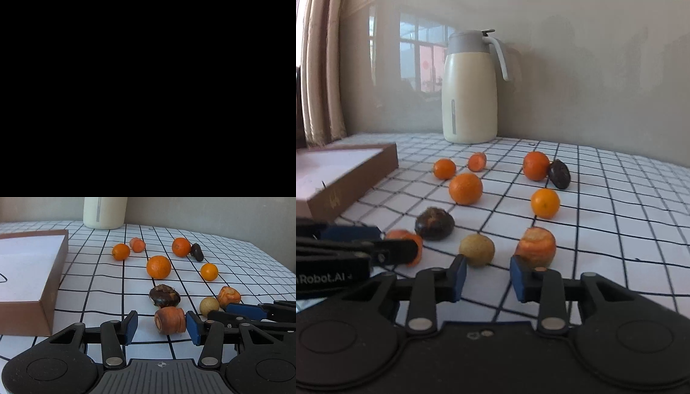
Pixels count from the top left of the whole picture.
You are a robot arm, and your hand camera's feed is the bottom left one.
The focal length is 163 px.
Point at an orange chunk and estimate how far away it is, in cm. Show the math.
Position in the image: (170, 320)
Endpoints: (167, 306), (172, 334)
Apparent size = √((172 − 167)² + (334 − 306)²) = 28 px
Actual size ≈ 2.9 cm
Depth = focal length × actual size ÷ apparent size = 163 × 2.9 ÷ 28 = 16.9 cm
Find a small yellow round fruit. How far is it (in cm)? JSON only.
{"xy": [209, 306], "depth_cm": 19.9}
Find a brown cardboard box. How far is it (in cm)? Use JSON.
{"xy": [53, 277], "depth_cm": 16.7}
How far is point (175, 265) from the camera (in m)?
0.33
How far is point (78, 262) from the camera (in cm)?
26.9
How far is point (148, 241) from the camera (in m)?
0.42
